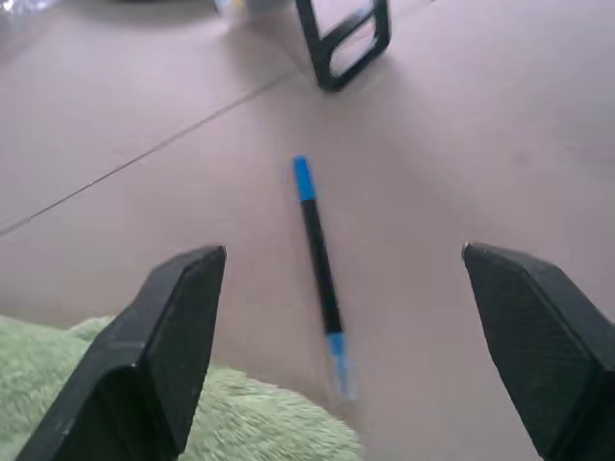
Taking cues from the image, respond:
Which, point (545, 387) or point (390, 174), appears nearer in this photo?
point (545, 387)

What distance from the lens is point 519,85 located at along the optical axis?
278mm

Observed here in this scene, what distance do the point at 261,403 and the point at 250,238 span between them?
9.1 cm

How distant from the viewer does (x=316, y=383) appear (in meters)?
0.18

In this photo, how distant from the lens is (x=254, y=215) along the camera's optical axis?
0.22 meters

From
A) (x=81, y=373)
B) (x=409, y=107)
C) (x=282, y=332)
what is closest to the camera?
(x=81, y=373)

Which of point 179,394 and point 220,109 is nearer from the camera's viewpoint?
point 179,394

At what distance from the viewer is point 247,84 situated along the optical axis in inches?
10.52

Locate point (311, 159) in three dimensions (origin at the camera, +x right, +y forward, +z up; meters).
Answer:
(0.002, 0.240, 0.045)

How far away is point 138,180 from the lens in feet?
0.75

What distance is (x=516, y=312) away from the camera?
7.7cm

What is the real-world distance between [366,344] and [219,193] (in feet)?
0.39

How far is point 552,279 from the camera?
7.2 centimetres

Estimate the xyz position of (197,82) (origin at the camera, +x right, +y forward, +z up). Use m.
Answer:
(-0.077, 0.264, 0.105)

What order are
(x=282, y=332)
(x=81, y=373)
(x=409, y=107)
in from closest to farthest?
(x=81, y=373), (x=282, y=332), (x=409, y=107)

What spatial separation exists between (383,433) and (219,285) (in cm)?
11.2

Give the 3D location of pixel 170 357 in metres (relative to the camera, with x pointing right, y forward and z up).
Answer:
(-0.024, 0.065, -0.022)

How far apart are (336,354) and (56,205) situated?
0.18 m

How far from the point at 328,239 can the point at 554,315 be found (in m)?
0.15

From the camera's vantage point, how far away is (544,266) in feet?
0.25

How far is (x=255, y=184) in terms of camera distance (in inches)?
9.08

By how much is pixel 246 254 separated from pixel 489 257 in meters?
0.14
